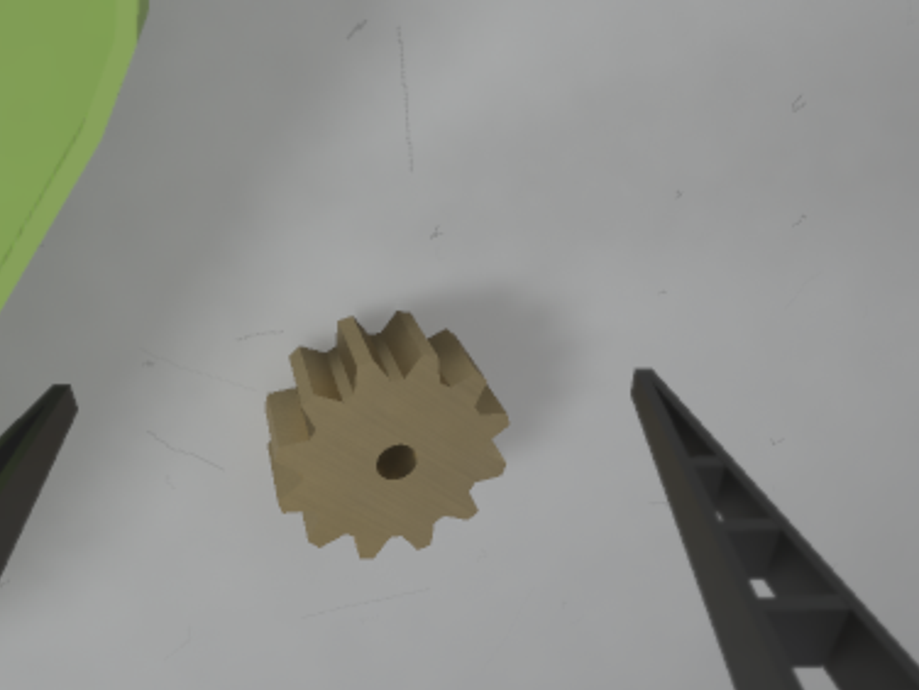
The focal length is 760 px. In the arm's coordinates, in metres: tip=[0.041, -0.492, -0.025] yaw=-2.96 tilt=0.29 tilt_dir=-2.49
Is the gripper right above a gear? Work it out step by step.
Gear: pixel (375, 419)
Spot straight below the gripper: (301, 256)
Offset right in the picture: about 0.010 m
Offset up in the picture: about -0.032 m
Picture right, in the arm's axes = (cos(yaw), sin(yaw)) = (cos(-2.96), sin(-2.96)) = (-0.984, -0.181)
Picture up, in the arm's axes = (-sin(yaw), cos(yaw)) = (0.181, -0.984)
Move = offset right * picture right + offset up * picture up = 0.010 * (-0.984, -0.181) + (-0.032) * (0.181, -0.984) = (-0.016, 0.030) m
Target = tip + move = (0.041, -0.492) + (-0.016, 0.030) = (0.025, -0.462) m
Length of the move = sqrt((-0.016)^2 + 0.030^2) = 0.034 m
Lined up (within 0.02 m)? 0.034 >= 0.02, so no
